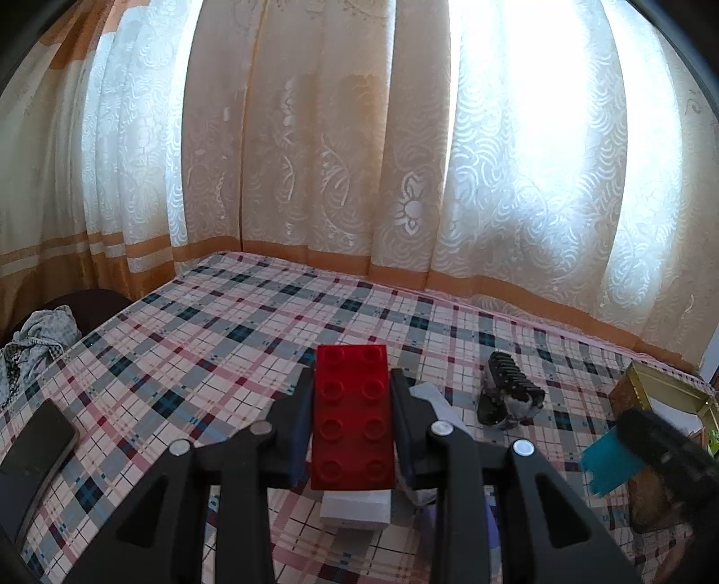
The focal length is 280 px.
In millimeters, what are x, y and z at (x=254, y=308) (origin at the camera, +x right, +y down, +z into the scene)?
(-114, 1, 307)

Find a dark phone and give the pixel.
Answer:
(36, 445)

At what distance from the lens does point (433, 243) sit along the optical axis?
13.64 inches

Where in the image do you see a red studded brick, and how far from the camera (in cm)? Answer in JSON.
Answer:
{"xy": [353, 416], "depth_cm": 9.8}

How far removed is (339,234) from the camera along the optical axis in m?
0.39

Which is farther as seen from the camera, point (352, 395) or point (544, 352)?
point (544, 352)

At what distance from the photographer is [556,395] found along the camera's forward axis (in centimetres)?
21.9

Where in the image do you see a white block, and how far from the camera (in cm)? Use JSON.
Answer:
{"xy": [355, 508], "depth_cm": 11.6}

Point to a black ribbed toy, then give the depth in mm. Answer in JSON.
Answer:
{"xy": [510, 391], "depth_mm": 172}

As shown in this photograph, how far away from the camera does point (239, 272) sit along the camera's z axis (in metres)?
0.39

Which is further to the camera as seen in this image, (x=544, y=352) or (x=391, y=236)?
(x=391, y=236)

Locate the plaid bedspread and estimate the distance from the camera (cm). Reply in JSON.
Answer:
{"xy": [202, 342], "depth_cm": 24.4}

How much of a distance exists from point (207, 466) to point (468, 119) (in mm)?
361

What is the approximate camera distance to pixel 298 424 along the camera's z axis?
82mm

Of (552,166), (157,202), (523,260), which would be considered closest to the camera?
(552,166)

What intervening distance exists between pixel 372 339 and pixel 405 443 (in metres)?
0.20

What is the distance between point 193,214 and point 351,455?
474 millimetres

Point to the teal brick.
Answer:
(605, 465)

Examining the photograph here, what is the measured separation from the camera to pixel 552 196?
0.27m

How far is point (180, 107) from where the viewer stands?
29.4 cm

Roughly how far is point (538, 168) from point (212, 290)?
473 mm

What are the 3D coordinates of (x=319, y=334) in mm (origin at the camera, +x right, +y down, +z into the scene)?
(-33, 28, 278)

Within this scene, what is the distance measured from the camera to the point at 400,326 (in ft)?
1.00
